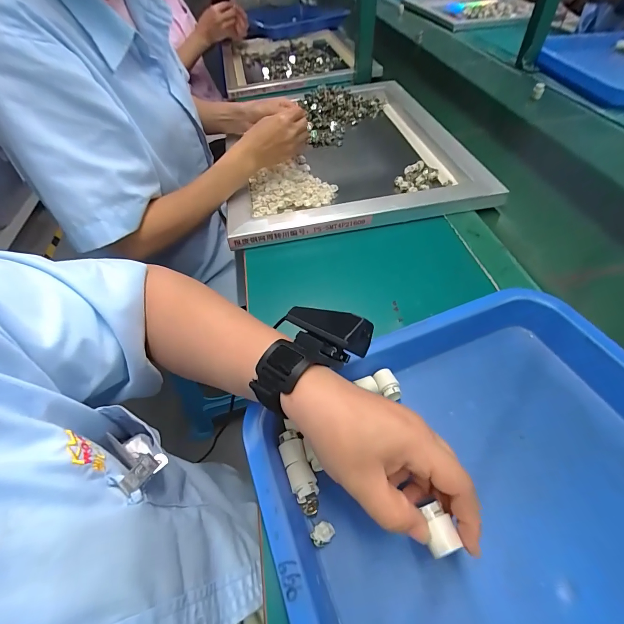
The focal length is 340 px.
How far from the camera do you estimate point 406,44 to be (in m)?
1.06

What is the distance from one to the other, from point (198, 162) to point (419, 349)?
49.1cm

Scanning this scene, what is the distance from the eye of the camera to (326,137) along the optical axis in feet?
2.27

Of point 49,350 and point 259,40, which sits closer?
point 49,350

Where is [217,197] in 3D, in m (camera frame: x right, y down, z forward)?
(-0.144, -0.173, 0.510)

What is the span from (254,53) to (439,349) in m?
1.35

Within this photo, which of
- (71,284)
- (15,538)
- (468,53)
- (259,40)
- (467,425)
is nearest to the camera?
(15,538)

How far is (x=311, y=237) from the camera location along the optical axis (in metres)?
0.50

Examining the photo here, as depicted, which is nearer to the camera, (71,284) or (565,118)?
(71,284)

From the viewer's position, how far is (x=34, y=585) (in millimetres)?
142

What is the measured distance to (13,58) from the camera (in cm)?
32.5

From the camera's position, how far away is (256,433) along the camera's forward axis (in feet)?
0.91

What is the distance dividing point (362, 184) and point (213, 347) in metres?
0.44

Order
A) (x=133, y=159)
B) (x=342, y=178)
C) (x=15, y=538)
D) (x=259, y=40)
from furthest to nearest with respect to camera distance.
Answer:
(x=259, y=40) > (x=342, y=178) > (x=133, y=159) > (x=15, y=538)

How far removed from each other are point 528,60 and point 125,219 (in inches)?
44.06

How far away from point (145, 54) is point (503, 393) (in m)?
0.60

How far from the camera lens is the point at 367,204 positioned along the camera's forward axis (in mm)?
506

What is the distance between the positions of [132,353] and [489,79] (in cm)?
130.5

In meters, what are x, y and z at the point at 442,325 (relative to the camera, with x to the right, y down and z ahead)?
(0.133, 0.013, 0.340)

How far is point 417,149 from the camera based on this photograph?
2.102ft

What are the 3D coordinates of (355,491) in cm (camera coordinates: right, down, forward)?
(2.7, 10.9, 20.3)

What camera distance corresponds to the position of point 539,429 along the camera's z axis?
30.0 centimetres
